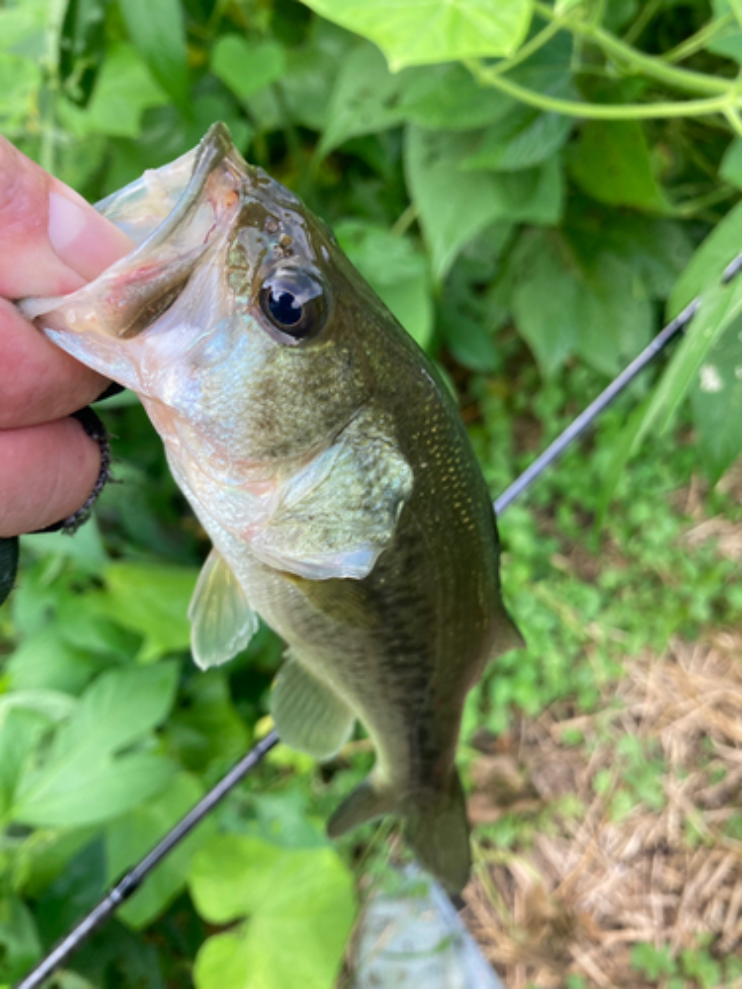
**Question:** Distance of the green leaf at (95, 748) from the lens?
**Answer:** Approx. 31.6 centimetres.

